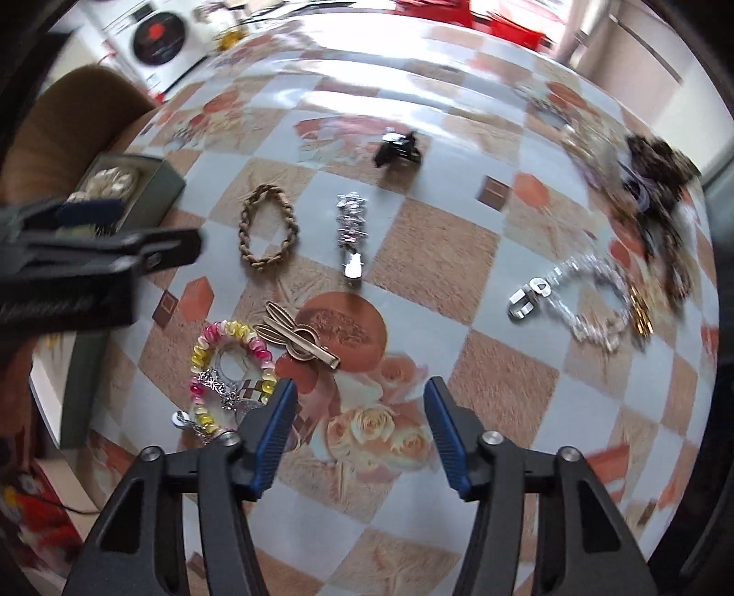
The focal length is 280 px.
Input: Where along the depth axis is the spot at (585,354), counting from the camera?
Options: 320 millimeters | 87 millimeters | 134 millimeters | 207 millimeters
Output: 134 millimeters
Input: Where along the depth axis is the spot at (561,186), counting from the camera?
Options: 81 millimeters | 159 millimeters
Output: 159 millimeters
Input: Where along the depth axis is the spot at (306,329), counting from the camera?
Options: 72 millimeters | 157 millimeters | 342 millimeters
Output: 157 millimeters
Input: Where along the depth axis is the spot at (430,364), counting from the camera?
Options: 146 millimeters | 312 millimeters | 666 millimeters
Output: 146 millimeters
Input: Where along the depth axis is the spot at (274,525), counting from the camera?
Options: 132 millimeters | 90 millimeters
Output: 132 millimeters
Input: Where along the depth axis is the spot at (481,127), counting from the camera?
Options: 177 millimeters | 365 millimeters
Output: 177 millimeters
